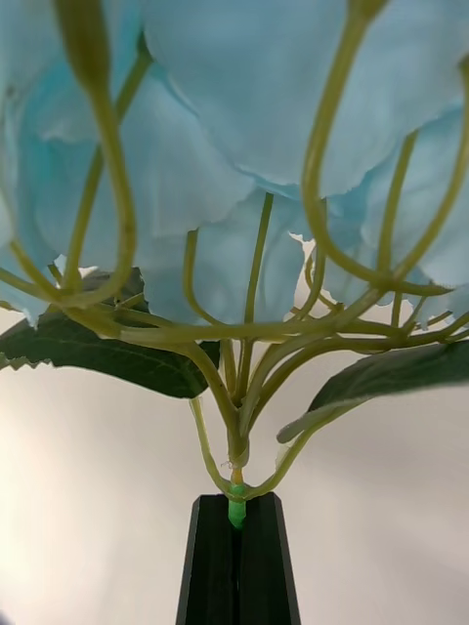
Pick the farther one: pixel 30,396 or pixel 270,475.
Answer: Pixel 30,396.
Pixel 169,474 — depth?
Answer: Around 27.2 cm.
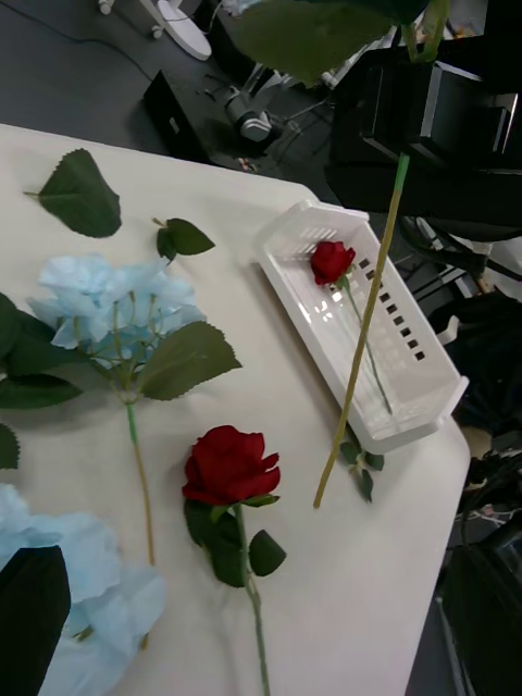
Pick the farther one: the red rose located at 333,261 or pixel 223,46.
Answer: Pixel 223,46.
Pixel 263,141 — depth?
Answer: Around 242.7 cm.
